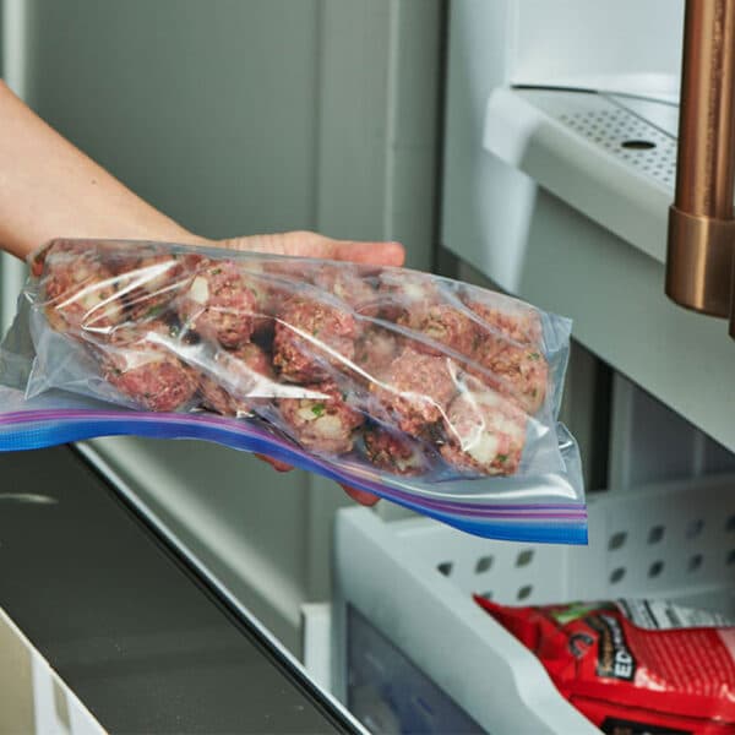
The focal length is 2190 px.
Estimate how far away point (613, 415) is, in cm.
137.2
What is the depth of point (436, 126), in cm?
132.7
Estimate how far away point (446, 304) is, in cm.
93.7
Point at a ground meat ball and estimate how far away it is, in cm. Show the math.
Position in the image: (148, 368)
Edges: (112, 339), (189, 401)
Size in the image = sqrt((189 - 112)^2 + (401 - 339)^2) = 99 px
Real size ≈ 4.2 cm
Distance from the camera = focal length * real size / size in the image = 2190 * 4.2 / 99 = 92.9 cm
